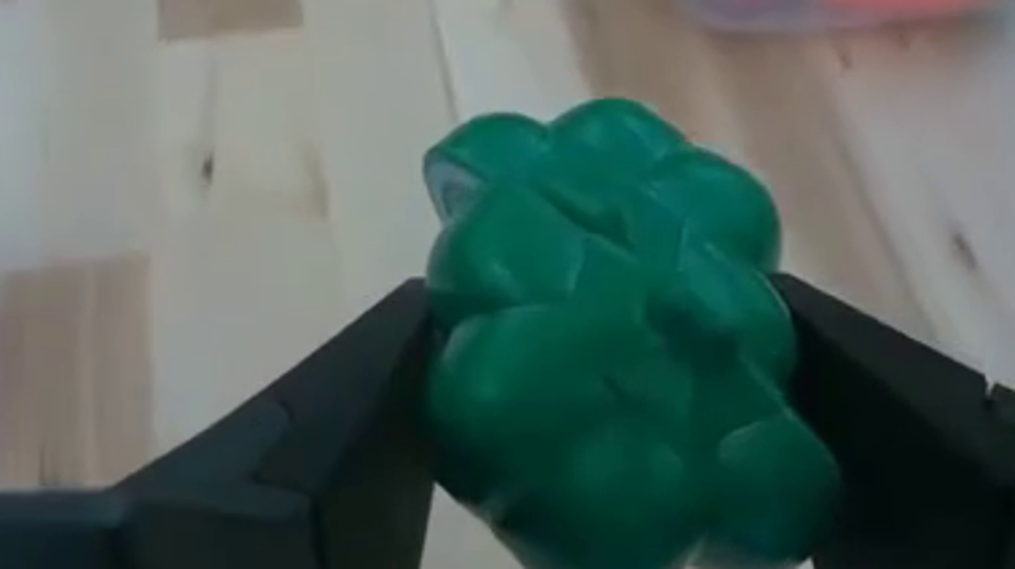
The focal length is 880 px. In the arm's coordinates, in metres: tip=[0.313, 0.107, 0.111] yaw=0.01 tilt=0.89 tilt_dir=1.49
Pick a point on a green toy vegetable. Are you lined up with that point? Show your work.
Green toy vegetable: pixel (629, 452)
Spot straight below the gripper: (600, 309)
Gap right in the picture ≈ -0.003 m
Gap up in the picture ≈ -0.022 m
Picture right, in the arm's axes = (cos(yaw), sin(yaw)) = (cos(0.01), sin(0.01)) = (1.000, 0.010)
Picture up, in the arm's axes = (-sin(yaw), cos(yaw)) = (-0.010, 1.000)
Move = gap right * picture right + gap up * picture up = -0.003 * (1.000, 0.010) + (-0.022) * (-0.010, 1.000) = (-0.003, -0.022) m
New position = tip + move = (0.313, 0.107) + (-0.003, -0.022) = (0.310, 0.085) m
Distance to move = sqrt((-0.003)^2 + (-0.022)^2) = 0.022 m
Lined up (within 0.02 m)? 0.022 >= 0.02, so no
